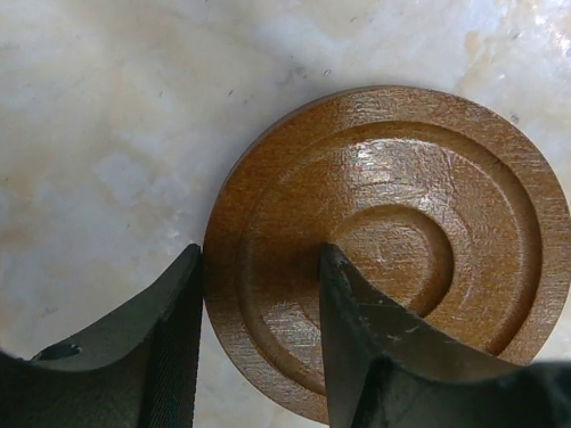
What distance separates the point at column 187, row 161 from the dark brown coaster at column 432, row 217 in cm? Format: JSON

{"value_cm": 7.5}

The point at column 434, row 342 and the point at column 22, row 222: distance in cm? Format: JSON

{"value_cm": 13.2}

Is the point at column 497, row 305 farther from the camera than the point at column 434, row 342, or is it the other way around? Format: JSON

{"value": "point at column 497, row 305"}

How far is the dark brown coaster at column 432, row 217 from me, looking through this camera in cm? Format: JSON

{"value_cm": 14.7}

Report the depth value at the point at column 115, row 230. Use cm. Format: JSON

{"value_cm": 15.5}

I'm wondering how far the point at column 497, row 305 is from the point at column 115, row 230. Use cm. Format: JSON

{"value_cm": 12.1}

